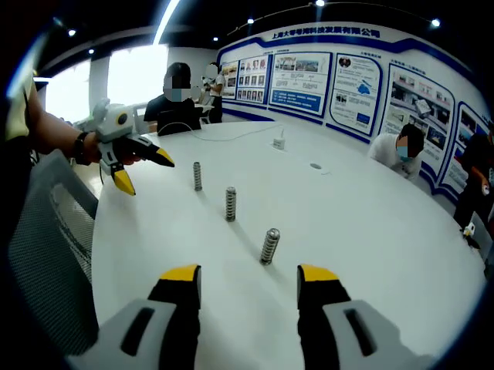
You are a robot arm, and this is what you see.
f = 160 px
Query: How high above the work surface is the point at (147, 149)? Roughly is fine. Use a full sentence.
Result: Relative to the work surface, the height of the point at (147, 149) is 87 millimeters.
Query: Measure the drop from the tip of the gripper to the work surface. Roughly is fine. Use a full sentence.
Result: The fingertips are 63 millimeters off the work surface.
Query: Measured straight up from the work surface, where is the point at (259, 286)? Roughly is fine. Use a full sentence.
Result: Measured up from the work surface, the point at (259, 286) is at 0 millimeters.
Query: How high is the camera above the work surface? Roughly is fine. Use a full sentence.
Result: The lens's height over the work surface is 182 millimeters.
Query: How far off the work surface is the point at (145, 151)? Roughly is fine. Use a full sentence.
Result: Measured up from the work surface, the point at (145, 151) is at 84 millimeters.
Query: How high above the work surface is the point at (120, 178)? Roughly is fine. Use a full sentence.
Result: Relative to the work surface, the height of the point at (120, 178) is 75 millimeters.
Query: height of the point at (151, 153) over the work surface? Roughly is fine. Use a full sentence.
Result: Measured up from the work surface, the point at (151, 153) is at 80 millimeters.
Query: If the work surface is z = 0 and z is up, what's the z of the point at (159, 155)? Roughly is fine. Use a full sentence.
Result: Relative to the work surface, the height of the point at (159, 155) is 75 millimeters.
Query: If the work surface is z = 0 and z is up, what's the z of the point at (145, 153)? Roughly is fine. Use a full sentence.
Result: Relative to the work surface, the height of the point at (145, 153) is 80 millimeters.
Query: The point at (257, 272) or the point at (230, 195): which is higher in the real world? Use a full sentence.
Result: The one that's higher is the point at (230, 195).
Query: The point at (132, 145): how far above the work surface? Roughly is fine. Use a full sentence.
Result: Measured up from the work surface, the point at (132, 145) is at 98 millimeters.
